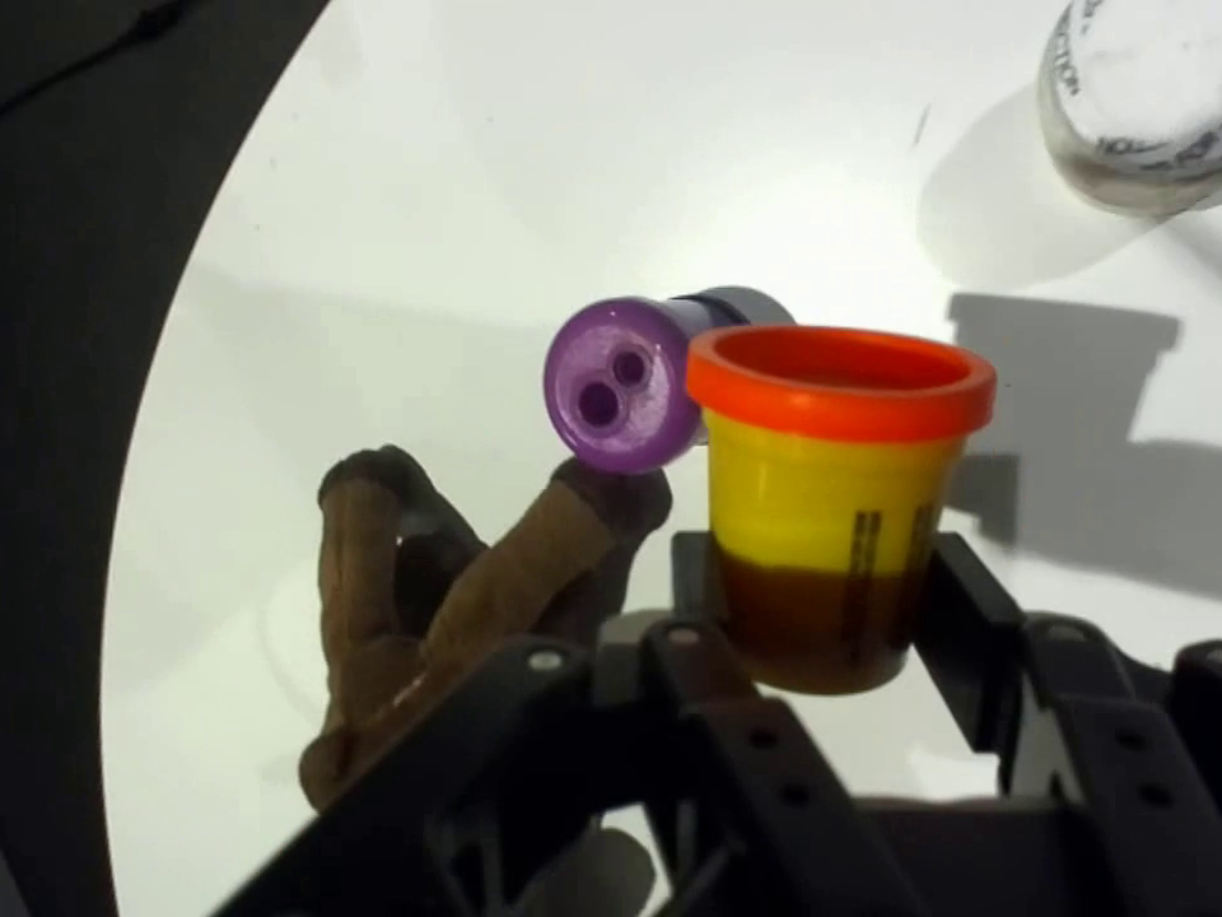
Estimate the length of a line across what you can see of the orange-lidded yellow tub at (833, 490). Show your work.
Actual size ≈ 6.3 cm
Edges: (842, 329), (842, 693)
Apparent size = 693 − 329 = 364 px
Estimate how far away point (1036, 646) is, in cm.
12.4
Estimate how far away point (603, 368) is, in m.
0.23
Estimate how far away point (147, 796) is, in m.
0.44
